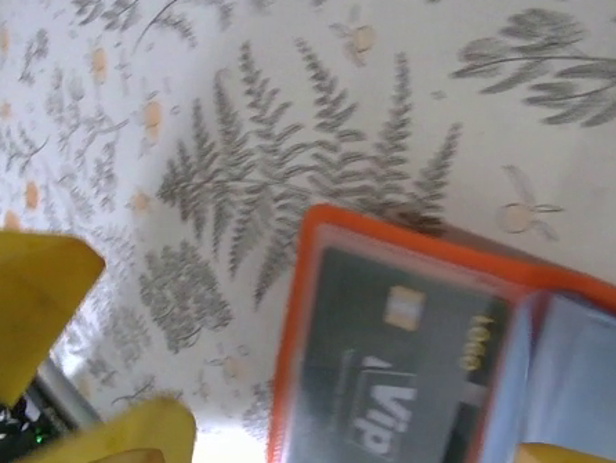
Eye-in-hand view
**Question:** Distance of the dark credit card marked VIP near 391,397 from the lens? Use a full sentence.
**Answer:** From the lens, the dark credit card marked VIP near 391,397 is about 5.9 in away.

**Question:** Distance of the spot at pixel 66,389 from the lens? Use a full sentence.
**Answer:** From the lens, the spot at pixel 66,389 is about 14.8 in away.

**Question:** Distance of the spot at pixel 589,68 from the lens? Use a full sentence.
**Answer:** From the lens, the spot at pixel 589,68 is about 4.9 in away.

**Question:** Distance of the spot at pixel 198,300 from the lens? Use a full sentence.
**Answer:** From the lens, the spot at pixel 198,300 is about 9.7 in away.

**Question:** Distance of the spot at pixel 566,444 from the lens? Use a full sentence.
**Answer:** From the lens, the spot at pixel 566,444 is about 4.9 in away.

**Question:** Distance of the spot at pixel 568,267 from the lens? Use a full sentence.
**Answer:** From the lens, the spot at pixel 568,267 is about 5.1 in away.

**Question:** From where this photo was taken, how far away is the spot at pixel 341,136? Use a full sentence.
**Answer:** The image puts the spot at pixel 341,136 at a depth of 7.0 in.

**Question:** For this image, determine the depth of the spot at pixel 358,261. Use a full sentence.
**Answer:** The spot at pixel 358,261 appears at a camera distance of 6.0 in.

